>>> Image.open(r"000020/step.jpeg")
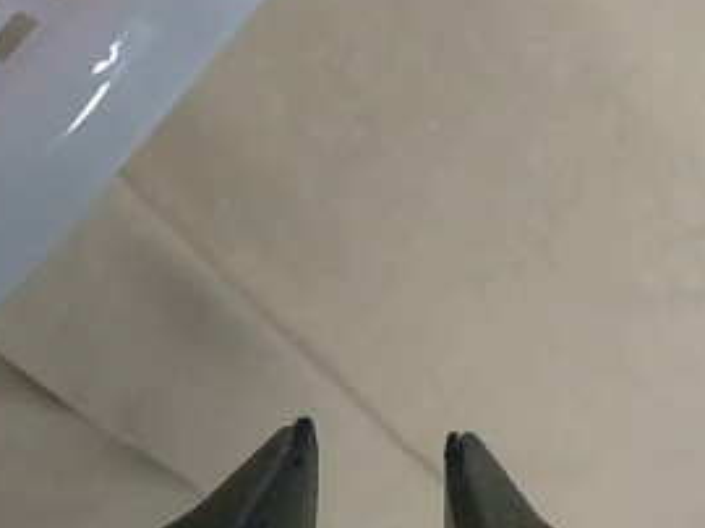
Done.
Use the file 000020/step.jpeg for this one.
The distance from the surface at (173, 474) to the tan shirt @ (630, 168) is 158 mm.
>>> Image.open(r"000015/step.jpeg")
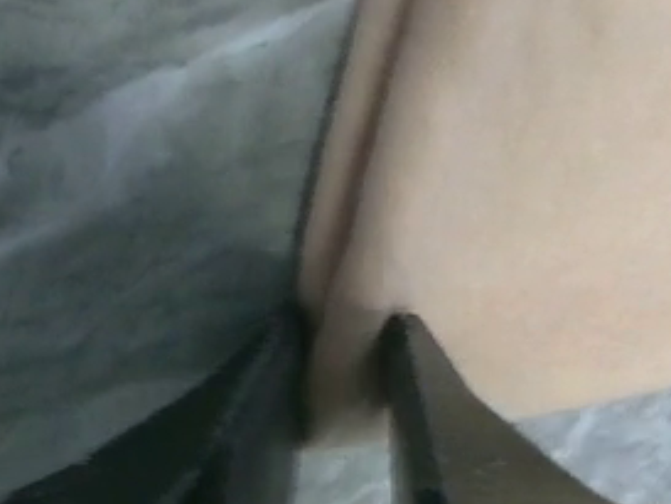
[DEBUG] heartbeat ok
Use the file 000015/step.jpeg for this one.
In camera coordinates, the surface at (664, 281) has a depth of 203 mm.
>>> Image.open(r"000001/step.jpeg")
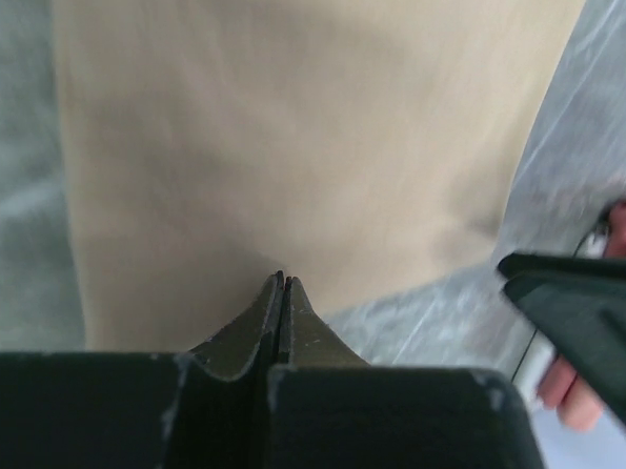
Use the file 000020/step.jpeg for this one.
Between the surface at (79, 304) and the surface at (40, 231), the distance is 119 mm.
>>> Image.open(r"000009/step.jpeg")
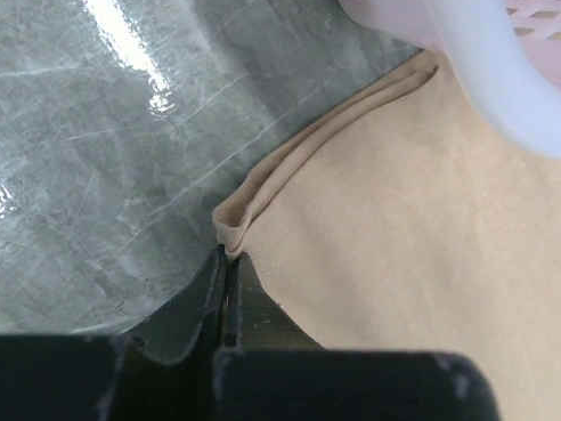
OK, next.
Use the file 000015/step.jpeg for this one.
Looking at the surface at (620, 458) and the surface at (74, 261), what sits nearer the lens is the surface at (74, 261).
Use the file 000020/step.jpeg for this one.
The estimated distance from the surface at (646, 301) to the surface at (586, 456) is 54 mm.
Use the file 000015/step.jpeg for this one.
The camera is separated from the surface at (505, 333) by 177 mm.
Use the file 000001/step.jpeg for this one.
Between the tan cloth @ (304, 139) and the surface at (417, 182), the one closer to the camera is the tan cloth @ (304, 139).
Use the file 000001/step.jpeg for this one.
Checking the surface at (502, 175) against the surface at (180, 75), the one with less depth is the surface at (180, 75).
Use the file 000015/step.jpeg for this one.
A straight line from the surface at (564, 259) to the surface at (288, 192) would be 62 mm long.
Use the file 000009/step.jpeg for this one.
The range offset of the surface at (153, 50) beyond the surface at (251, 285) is 48 mm.
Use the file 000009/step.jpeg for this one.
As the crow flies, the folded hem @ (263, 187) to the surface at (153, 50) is 66 mm.
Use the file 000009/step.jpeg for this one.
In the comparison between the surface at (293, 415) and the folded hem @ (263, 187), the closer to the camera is the surface at (293, 415).
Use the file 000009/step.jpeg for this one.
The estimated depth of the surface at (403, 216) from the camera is 206 mm.
